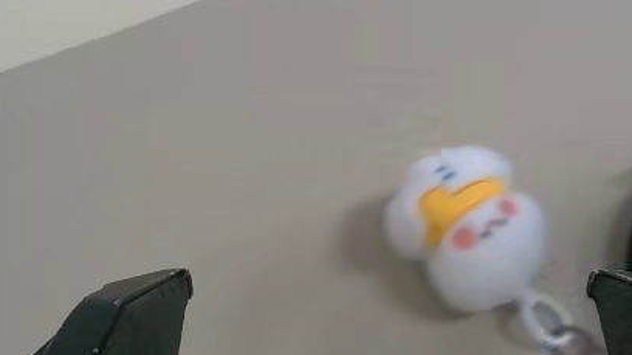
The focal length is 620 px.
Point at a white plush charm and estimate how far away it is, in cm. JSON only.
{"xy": [457, 216], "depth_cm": 22.3}
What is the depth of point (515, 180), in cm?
27.8
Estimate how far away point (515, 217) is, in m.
0.221
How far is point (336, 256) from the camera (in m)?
0.257
